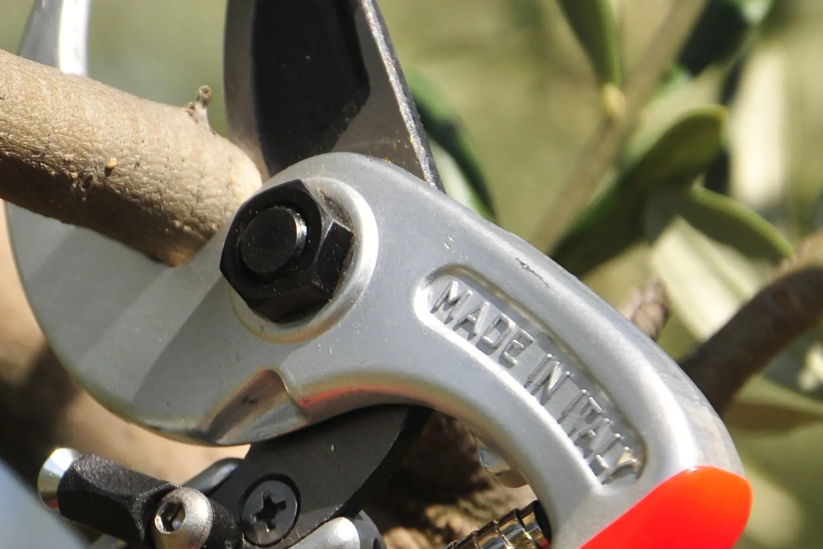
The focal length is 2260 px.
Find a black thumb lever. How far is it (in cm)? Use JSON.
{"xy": [139, 509], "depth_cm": 27.4}
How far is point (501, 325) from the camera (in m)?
0.252
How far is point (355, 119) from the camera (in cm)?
27.9
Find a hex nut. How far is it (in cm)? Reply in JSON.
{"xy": [286, 250], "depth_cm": 26.3}
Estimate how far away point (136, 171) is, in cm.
26.9
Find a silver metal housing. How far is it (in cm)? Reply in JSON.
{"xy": [383, 343], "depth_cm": 26.2}
